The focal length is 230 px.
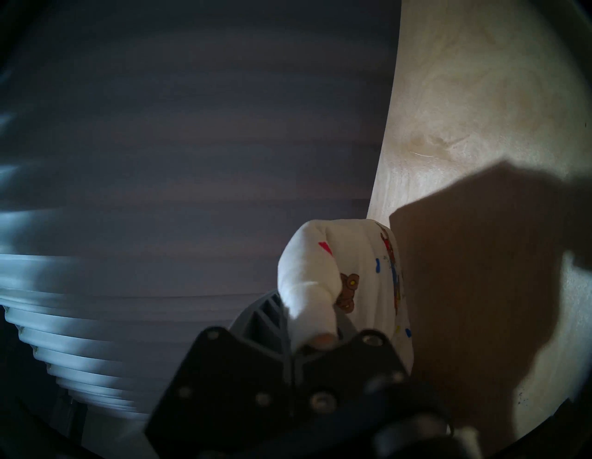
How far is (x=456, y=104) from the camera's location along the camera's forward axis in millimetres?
170

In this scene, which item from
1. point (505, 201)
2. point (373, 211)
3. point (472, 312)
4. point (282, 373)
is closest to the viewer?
point (282, 373)

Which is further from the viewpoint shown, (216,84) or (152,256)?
(152,256)

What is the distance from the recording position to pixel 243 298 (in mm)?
1075

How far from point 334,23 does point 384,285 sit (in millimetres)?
787

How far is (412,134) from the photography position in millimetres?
233

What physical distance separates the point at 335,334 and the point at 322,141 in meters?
0.782

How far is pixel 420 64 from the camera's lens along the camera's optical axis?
7.97 inches

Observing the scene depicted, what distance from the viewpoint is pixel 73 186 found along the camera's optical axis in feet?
2.339

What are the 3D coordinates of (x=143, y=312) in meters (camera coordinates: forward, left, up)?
(1.027, 0.740, -0.420)

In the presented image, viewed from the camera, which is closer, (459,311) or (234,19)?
(459,311)

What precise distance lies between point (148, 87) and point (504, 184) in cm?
84.7

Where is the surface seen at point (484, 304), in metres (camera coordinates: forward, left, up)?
(0.156, -0.153, -0.061)

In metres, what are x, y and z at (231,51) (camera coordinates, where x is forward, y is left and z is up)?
(0.590, 0.178, 0.515)

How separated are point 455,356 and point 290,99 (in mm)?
753

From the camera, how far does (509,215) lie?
0.135 metres

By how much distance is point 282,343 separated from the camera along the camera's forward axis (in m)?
0.078

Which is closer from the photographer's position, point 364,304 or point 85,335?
point 364,304

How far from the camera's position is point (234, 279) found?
102.0 cm

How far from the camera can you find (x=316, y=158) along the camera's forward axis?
0.803 metres

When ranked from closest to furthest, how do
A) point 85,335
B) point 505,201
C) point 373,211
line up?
point 505,201, point 373,211, point 85,335

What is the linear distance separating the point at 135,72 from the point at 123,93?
7.7 centimetres

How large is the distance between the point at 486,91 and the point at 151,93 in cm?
80.8
